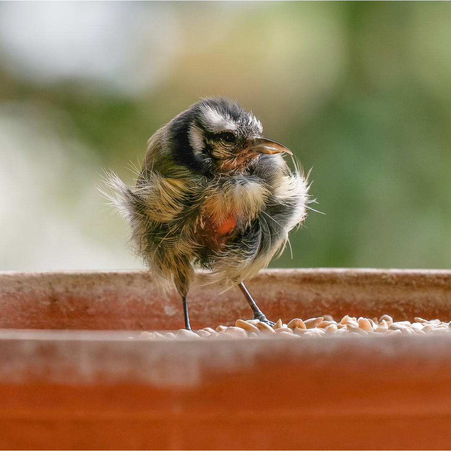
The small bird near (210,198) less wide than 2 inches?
no

